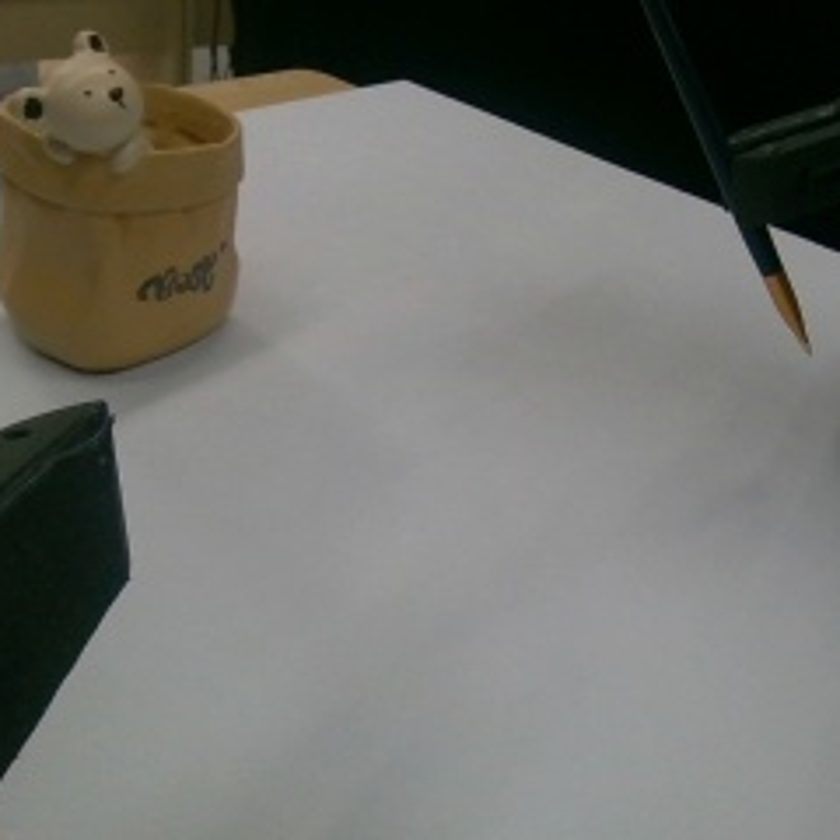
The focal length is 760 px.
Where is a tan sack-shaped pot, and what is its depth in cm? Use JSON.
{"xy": [117, 260], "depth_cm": 24.0}
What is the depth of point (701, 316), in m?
0.393
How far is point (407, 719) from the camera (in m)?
0.186
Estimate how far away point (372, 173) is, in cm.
45.7
